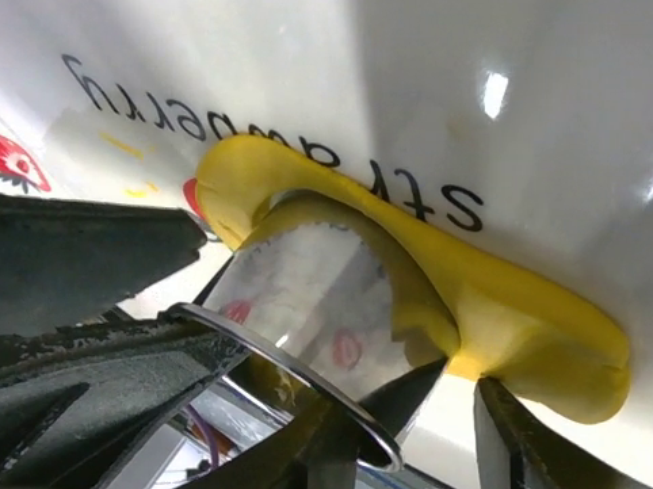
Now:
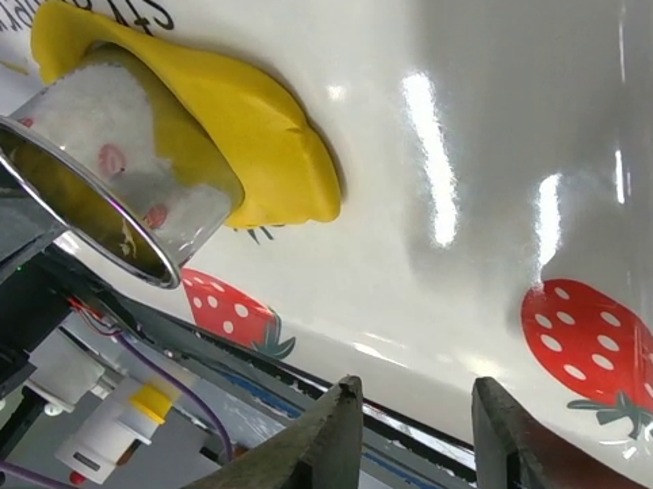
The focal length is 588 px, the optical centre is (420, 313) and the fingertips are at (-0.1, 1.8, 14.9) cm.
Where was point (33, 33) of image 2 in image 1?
[207, 152]
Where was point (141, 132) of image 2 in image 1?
[379, 312]
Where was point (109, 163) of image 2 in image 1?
[343, 352]
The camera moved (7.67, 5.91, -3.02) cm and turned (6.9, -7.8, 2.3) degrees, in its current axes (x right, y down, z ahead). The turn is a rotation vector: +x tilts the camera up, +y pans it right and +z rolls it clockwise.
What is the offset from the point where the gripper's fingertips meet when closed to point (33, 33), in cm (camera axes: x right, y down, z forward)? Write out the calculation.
Same point in image 1: (207, 152)
Lens distortion: small
Without the rotation = (207, 152) rotated by (-6.9, 7.8, -2.3) degrees = (293, 237)
Shift in x = 293 - 33 = 260 px
Pixels from centre = 293 - 420 = -127 px
Depth = (focal length * move right - pixels from centre * move ahead) / shift = (588 * 7.67 - (-127) * (-3.02)) / 260 = (4509.96 - 383.54) / 260 = 4126.42 / 260 = 15.9 cm
Right of the camera ~ -10.6 cm
Down from the camera ~ -7.7 cm
Offset = (right, down, depth) - fingertips = (-10.6, -7.7, 15.9) - (-0.1, 1.8, 14.9) = (-10.5, -9.5, 1.0) cm
Is that point where the fingertips would close? no
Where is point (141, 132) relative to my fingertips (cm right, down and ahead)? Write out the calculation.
Same point in image 1: (379, 312)
Lens distortion: small
Without the rotation = (379, 312) rotated by (-6.9, 7.8, -2.3) degrees = (461, 383)
Shift in x = 461 - 141 = 320 px
Pixels from centre = 461 - 420 = 41 px
Depth = (focal length * move right - pixels from centre * move ahead) / shift = (588 * 7.67 - 41 * (-3.02)) / 320 = (4509.96 - (-123.82)) / 320 = 4633.78 / 320 = 14.5 cm
Right of the camera = (x - centre x) * depth / focal length = (141 - 420) * 14.5 / 588 = -6.9 cm
Down from the camera = (y - centre y) * depth / focal length = (132 - 313) * 14.5 / 588 = -4.5 cm
Offset = (right, down, depth) - fingertips = (-6.9, -4.5, 14.5) - (-0.1, 1.8, 14.9) = (-6.8, -6.3, -0.4) cm
Is that point where the fingertips would close? no
